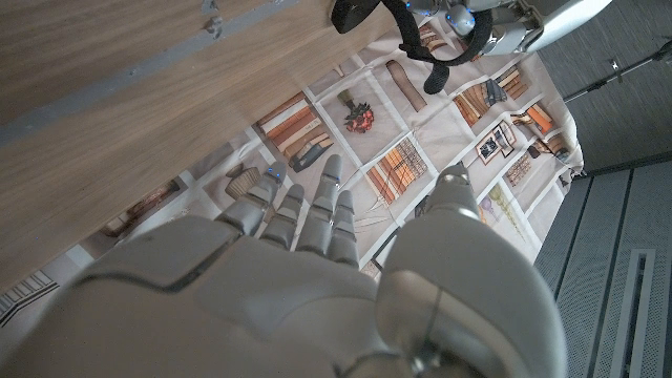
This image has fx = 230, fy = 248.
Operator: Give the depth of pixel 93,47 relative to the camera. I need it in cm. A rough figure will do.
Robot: about 16 centimeters
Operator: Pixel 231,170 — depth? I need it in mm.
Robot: about 476 millimeters
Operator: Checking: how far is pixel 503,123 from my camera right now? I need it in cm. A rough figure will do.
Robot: about 82 centimeters
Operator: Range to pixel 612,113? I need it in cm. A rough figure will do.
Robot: about 148 centimeters
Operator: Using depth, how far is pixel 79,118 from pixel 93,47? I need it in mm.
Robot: about 68 millimeters
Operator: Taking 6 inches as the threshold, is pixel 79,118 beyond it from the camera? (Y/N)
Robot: Y
